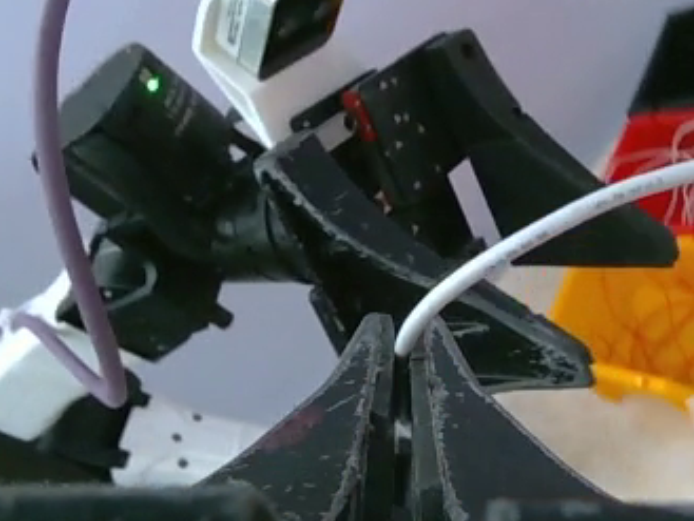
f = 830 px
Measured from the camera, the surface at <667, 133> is 69 cm away.
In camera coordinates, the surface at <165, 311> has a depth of 40 cm.
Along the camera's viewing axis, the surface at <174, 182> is 35 cm out.
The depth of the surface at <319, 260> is 27 cm.
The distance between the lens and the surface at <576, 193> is 30 cm.
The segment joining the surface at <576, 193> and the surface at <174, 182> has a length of 16 cm.
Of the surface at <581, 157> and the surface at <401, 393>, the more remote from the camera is the surface at <581, 157>.
